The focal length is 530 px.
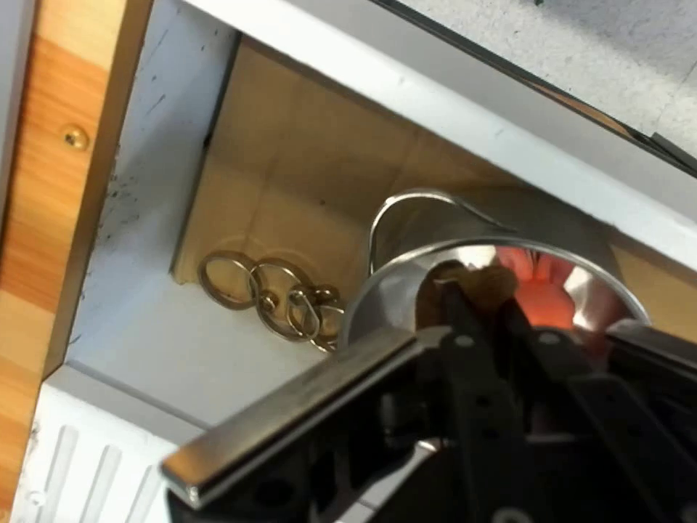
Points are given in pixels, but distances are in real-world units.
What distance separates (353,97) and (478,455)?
171mm

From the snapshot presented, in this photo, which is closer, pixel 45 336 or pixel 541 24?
pixel 45 336

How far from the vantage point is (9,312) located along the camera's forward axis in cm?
19.5

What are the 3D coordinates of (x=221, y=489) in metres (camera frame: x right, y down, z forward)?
(-0.020, 0.036, 0.085)

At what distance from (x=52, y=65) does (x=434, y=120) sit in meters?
0.103

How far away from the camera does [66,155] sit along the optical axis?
163 millimetres

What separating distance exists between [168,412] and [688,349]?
0.182m

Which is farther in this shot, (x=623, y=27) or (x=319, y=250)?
(x=623, y=27)

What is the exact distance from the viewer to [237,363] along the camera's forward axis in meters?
0.248

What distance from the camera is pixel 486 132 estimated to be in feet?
0.471

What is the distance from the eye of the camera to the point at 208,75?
21.2 cm

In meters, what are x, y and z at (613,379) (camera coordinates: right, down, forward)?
(0.051, 0.023, 0.099)

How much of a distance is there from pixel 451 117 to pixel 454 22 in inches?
22.28

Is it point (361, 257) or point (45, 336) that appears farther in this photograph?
point (361, 257)

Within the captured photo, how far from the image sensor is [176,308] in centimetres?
26.2

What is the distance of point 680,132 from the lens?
2.103 ft

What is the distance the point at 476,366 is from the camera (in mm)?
108
